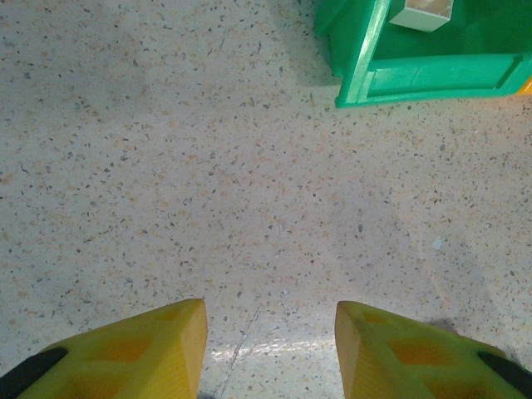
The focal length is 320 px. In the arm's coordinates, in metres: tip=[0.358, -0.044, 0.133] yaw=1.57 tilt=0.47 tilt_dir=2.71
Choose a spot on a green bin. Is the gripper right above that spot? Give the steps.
Green bin: at (416, 75)
Where the gripper would land: (232, 242)
Offset right in the picture ≈ 0.098 m
Offset up in the picture ≈ 0.099 m
Picture right, in the arm's axes = (cos(yaw), sin(yaw)) = (cos(1.57), sin(1.57)) = (0.001, 1.000)
Picture up, in the arm's axes = (-sin(yaw), cos(yaw)) = (-1.000, 0.001)
Move = offset right * picture right + offset up * picture up = 0.098 * (0.001, 1.000) + 0.099 * (-1.000, 0.001) = (-0.099, 0.098) m
New position = tip + move = (0.358, -0.044) + (-0.099, 0.098) = (0.259, 0.054) m
Distance to move = sqrt((-0.099)^2 + 0.098^2) = 0.139 m
Lined up (within 0.02 m)? 0.139 >= 0.02, so no
